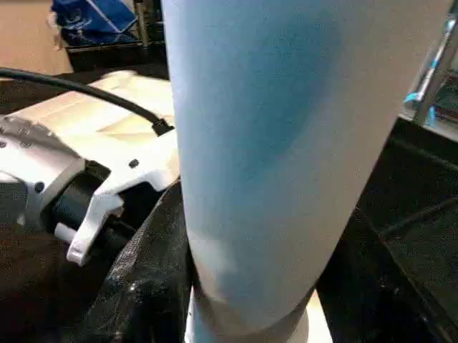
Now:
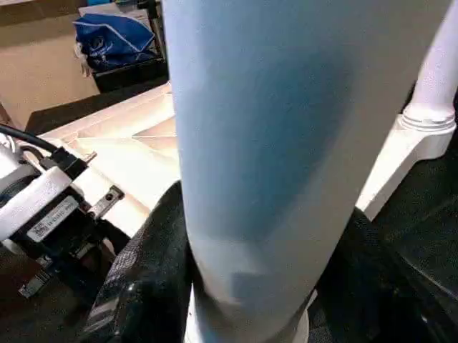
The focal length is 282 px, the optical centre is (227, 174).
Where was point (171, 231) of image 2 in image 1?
on the gripper
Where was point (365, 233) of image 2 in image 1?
on the gripper
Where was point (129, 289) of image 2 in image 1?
on the gripper
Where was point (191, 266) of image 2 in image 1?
on the gripper
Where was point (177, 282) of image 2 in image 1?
on the gripper
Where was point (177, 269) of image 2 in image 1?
on the gripper
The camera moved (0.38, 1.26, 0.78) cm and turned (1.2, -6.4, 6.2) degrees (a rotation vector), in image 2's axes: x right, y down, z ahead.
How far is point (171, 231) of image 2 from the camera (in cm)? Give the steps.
Match in image 1: it moves with the camera, so can't triangulate
Depth ≈ 7.1 cm
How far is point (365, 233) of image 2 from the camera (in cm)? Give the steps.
Match in image 1: it moves with the camera, so can't triangulate
Depth ≈ 7.2 cm
